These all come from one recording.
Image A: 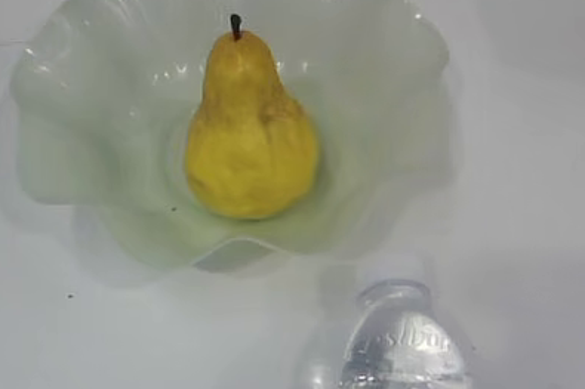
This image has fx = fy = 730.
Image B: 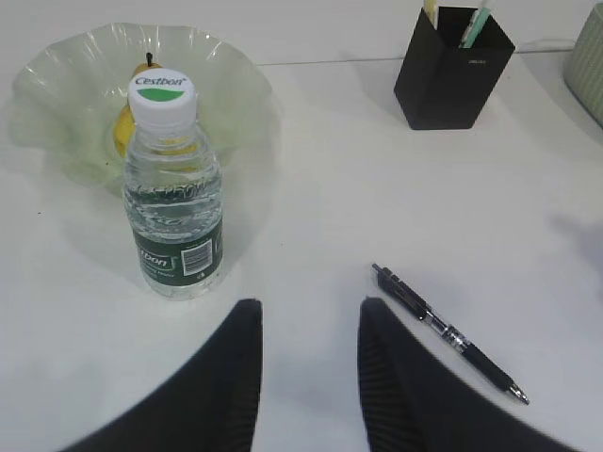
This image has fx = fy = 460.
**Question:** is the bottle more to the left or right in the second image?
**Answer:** left

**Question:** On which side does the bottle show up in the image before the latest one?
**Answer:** right

